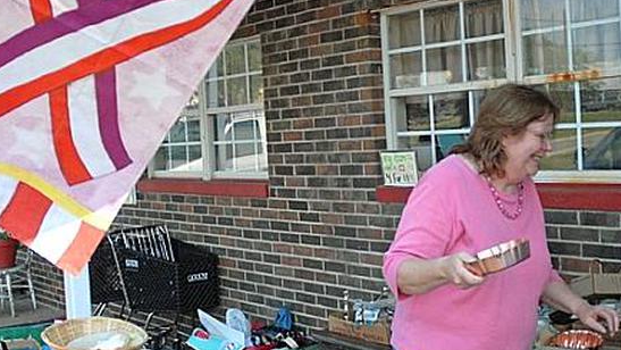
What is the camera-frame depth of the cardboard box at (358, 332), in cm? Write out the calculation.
Edge pixels: (327, 327), (389, 333)
Real size parallel to the image plane ≈ 31.2 cm
Size in pixels = √((389 − 327)² + (333 − 327)²) = 62 px
Focal length ≈ 900 px
Depth = focal length × real size ÷ size in pixels = 900 × 31.2 ÷ 62 = 452.9 cm
